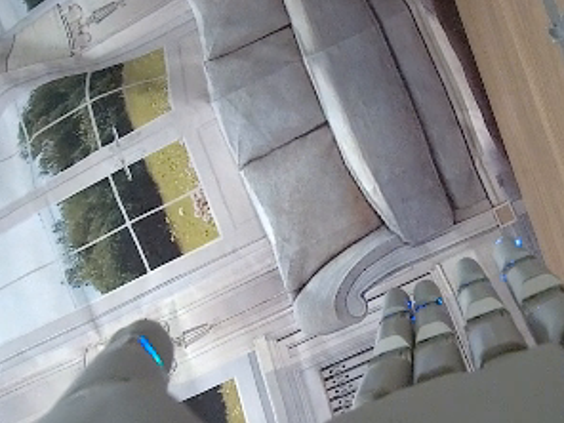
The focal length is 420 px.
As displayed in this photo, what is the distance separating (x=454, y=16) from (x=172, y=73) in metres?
0.46

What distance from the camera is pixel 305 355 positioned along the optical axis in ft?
1.97

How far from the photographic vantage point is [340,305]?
606 millimetres

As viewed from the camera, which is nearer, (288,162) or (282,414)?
(282,414)

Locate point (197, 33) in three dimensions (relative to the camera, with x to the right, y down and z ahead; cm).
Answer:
(-13.3, -27.6, 81.2)

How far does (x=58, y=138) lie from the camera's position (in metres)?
0.81

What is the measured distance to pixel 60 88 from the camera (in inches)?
33.03

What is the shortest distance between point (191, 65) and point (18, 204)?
1.179 feet

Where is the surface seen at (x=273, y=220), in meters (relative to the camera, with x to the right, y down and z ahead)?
(-0.007, 0.015, 0.673)

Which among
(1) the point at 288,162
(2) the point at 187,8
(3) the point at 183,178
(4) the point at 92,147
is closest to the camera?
(1) the point at 288,162

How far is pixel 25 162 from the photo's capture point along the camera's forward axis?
0.84 m

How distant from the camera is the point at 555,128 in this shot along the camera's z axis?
0.37 m

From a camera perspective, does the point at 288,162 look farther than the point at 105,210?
No

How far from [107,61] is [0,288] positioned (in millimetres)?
397

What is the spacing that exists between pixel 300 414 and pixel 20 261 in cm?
52.7

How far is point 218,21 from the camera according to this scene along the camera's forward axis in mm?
802

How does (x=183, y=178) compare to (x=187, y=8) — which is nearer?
(x=183, y=178)

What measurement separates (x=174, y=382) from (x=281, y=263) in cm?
23.3

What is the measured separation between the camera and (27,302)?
782 mm

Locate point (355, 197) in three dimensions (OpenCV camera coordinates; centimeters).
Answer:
(11.4, -1.9, 63.4)

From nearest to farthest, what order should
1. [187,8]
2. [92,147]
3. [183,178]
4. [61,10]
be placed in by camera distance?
[183,178] → [92,147] → [187,8] → [61,10]

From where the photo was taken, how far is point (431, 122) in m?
0.61

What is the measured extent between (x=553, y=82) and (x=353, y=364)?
15.90 inches
